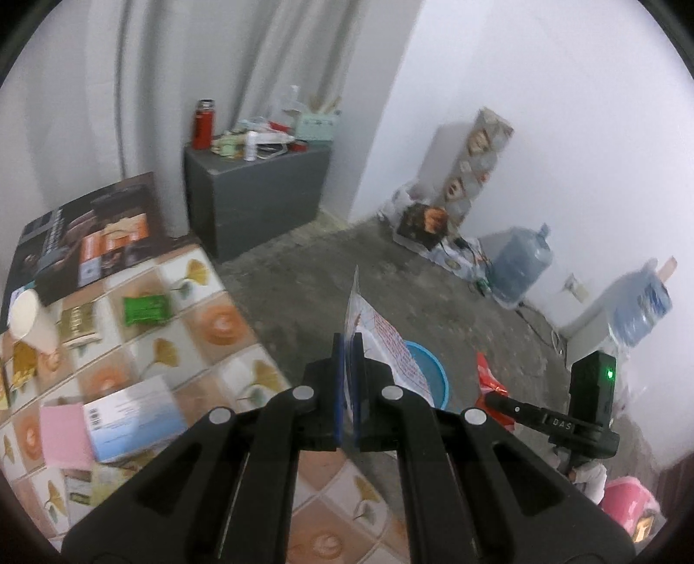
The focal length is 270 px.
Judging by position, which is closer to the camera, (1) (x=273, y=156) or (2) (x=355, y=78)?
(1) (x=273, y=156)

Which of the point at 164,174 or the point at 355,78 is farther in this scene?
the point at 355,78

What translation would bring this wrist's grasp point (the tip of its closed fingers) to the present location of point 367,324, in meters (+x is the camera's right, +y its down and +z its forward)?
(0.010, -0.008, 0.018)

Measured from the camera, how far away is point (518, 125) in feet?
3.316

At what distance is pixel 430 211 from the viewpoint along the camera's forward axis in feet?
4.117

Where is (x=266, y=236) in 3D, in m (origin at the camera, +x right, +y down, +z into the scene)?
(-0.359, -0.173, 1.109)

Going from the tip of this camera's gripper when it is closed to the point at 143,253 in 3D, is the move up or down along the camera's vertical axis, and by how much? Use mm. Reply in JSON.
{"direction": "up", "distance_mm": 82}

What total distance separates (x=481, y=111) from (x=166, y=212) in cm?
148.2

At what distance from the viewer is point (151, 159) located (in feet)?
2.224

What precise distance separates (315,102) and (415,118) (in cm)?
51.6

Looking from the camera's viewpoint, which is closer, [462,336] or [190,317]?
[190,317]

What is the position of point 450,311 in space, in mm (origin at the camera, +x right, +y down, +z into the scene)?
(457, 159, 1145)

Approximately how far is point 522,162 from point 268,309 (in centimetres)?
140.5

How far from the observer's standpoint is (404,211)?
129.4 centimetres

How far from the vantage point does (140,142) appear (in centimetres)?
58.5

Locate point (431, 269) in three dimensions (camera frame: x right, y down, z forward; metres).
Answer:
(0.417, -0.038, 1.315)

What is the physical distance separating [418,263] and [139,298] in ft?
3.993

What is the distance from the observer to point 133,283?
31.0cm

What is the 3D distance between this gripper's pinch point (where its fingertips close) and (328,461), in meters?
0.222

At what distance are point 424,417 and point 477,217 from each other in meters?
1.557

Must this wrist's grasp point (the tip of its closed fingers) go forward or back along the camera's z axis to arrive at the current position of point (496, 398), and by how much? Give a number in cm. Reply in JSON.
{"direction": "forward", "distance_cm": 10.1}

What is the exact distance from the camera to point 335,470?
250 millimetres

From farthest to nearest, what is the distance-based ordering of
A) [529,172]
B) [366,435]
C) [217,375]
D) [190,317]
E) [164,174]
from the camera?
[529,172] > [164,174] > [190,317] > [217,375] > [366,435]

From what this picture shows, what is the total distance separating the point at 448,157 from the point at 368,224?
64.5 centimetres

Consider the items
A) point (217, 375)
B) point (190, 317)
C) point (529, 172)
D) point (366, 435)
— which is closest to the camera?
point (366, 435)

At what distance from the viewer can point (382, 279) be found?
1172 millimetres

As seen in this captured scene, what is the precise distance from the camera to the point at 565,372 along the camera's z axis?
105.9 cm
